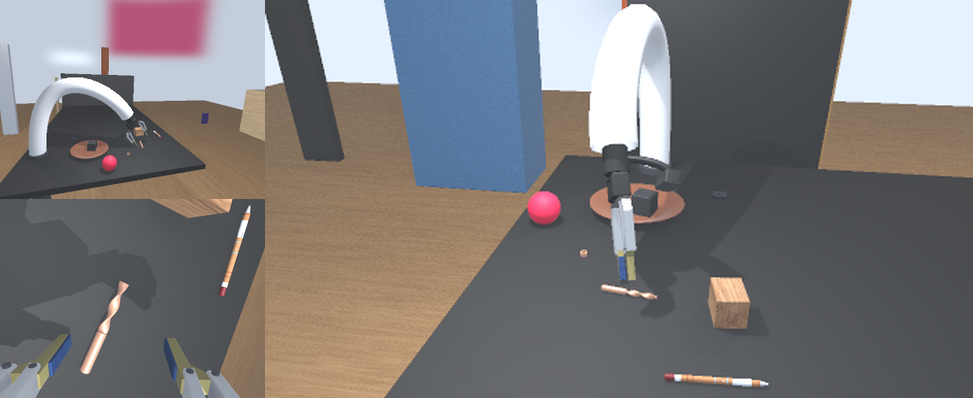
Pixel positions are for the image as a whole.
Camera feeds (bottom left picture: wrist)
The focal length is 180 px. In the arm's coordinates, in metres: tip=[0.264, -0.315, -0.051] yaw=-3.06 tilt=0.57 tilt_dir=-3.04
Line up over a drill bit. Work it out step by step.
Drill bit: pixel (102, 330)
Spot straight below the gripper: (107, 331)
Gap right in the image: about -0.003 m
Gap up in the image: about 0.001 m
Image right, in the arm's axes = (cos(yaw), sin(yaw)) = (cos(-3.06), sin(-3.06)) = (-0.997, -0.082)
Image up, in the arm's axes = (-sin(yaw), cos(yaw)) = (0.082, -0.997)
Move = gap right * image right + gap up * image up = -0.003 * (-0.997, -0.082) + 0.001 * (0.082, -0.997) = (0.003, -0.001) m
Goal = tip + move = (0.264, -0.315) + (0.003, -0.001) = (0.267, -0.316) m
Length of the move = sqrt(0.003^2 + (-0.001)^2) = 0.003 m
Already lined up (within 0.02 m)? 0.003 < 0.02, so yes
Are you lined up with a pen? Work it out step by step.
Pen: pixel (235, 251)
Spot straight below the gripper: (107, 331)
Gap right in the image: about 0.195 m
Gap up in the image: about 0.075 m
Image right, in the arm's axes = (cos(yaw), sin(yaw)) = (cos(-3.06), sin(-3.06)) = (-0.997, -0.082)
Image up, in the arm's axes = (-sin(yaw), cos(yaw)) = (0.082, -0.997)
Move = gap right * image right + gap up * image up = 0.195 * (-0.997, -0.082) + 0.075 * (0.082, -0.997) = (-0.188, -0.091) m
Goal = tip + move = (0.264, -0.315) + (-0.188, -0.091) = (0.076, -0.406) m
Length of the move = sqrt((-0.188)^2 + (-0.091)^2) = 0.209 m
Lined up (within 0.02 m)? 0.209 >= 0.02, so no
